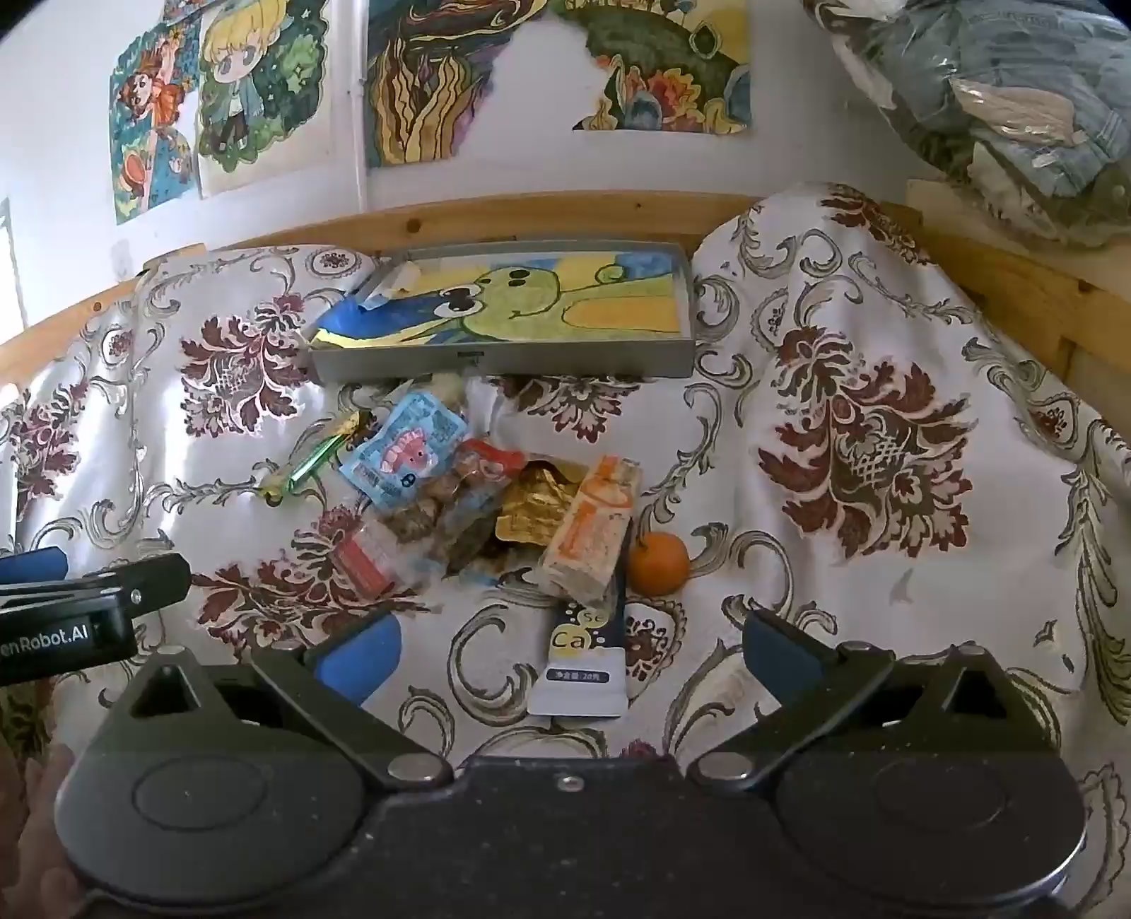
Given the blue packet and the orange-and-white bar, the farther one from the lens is the blue packet.
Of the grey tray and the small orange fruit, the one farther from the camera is the grey tray.
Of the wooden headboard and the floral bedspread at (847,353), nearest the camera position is the floral bedspread.
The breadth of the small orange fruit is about 1.4 in.
